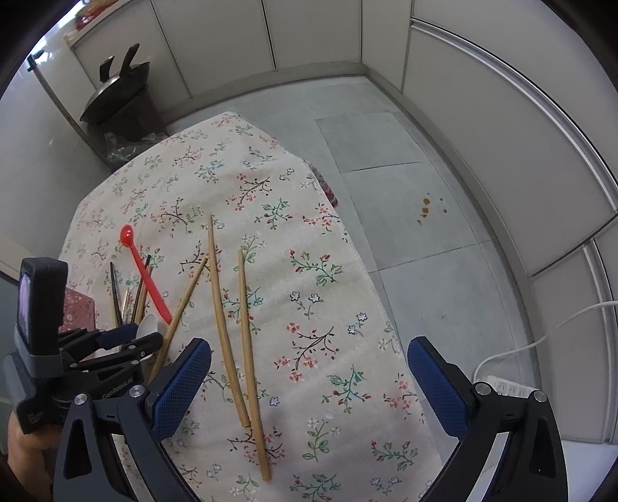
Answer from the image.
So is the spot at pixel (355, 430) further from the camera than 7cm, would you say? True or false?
true

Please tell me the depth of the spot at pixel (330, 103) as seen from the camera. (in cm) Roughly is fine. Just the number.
76

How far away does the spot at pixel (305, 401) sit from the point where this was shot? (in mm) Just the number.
189

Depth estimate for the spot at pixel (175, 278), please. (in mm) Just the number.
245

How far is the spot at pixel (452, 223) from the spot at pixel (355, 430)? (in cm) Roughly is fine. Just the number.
55

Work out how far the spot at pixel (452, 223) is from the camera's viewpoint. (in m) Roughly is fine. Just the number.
0.53

